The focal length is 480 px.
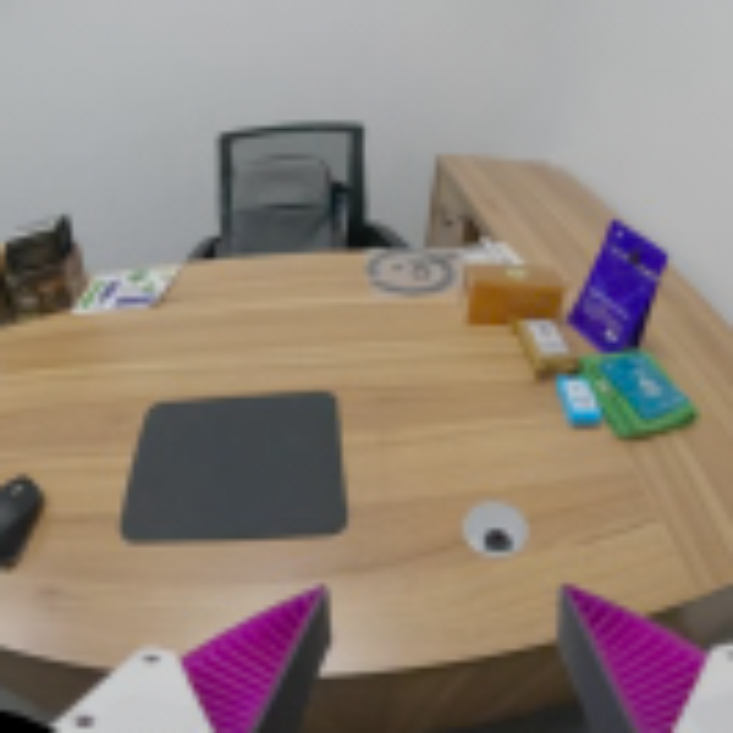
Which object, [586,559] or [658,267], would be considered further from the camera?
[658,267]

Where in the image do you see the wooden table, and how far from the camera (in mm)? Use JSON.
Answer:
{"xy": [383, 383], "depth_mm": 644}

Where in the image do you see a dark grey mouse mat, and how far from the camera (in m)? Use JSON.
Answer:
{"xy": [234, 471], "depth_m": 0.524}

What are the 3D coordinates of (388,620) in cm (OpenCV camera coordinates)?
(1.4, 23.0, 39.8)

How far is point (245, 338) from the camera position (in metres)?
0.714

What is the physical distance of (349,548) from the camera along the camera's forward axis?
457 mm

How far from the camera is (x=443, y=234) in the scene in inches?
59.45

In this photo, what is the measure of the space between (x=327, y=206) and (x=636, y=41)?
3.488 ft

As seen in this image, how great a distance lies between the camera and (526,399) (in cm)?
62.7

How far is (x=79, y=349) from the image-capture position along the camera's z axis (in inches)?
27.42

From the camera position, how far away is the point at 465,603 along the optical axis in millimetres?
409

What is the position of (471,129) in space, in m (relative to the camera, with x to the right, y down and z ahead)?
(0.384, -0.975, 1.764)

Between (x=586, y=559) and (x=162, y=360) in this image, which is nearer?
(x=586, y=559)

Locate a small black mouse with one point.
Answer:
(13, 520)

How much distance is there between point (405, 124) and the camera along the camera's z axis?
174.6 cm

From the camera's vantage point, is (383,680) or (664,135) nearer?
(383,680)

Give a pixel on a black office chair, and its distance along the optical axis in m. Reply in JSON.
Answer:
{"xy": [283, 190], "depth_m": 1.219}

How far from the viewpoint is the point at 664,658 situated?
3.40 inches

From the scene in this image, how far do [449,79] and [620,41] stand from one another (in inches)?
27.66

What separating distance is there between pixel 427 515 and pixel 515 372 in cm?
27.9

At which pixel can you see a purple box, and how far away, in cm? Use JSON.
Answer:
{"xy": [625, 283], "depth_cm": 66.3}

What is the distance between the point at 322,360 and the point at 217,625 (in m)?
0.386
